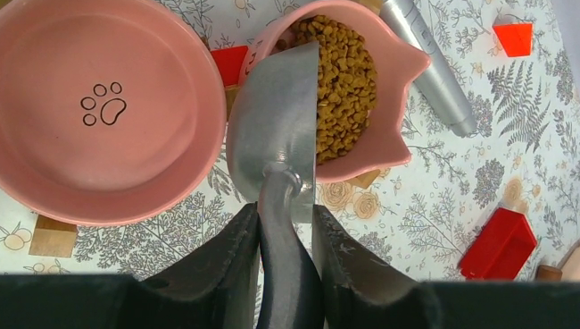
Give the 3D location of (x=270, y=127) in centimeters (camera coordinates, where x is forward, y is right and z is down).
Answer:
(15.4, -0.8, -1.5)

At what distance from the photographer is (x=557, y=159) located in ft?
1.776

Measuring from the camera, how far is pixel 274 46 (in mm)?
258

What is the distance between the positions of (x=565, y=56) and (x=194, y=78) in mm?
507

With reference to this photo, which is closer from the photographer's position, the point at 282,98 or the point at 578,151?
the point at 282,98

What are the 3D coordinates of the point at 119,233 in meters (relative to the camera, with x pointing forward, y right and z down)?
(0.267, -0.119, 0.048)

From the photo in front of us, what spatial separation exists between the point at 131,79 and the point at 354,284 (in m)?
0.204

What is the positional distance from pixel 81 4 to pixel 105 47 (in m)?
0.027

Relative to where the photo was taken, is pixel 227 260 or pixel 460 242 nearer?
pixel 227 260

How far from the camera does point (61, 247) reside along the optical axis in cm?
21.0

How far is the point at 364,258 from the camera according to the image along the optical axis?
0.092 meters

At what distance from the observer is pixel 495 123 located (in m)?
0.454

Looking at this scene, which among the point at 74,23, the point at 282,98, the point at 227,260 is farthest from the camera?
the point at 74,23

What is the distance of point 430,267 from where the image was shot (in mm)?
444

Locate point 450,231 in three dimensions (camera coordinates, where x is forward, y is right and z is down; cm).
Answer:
(44.9, 18.9, 7.9)

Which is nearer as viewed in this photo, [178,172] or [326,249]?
[326,249]

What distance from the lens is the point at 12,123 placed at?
0.668ft

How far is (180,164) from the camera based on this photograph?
9.62 inches

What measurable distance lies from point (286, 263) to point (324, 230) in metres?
0.015

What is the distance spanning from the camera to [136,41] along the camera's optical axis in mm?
227

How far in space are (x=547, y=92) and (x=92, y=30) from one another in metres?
0.531

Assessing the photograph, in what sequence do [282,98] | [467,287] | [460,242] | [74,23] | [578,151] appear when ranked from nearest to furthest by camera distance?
[467,287]
[282,98]
[74,23]
[460,242]
[578,151]
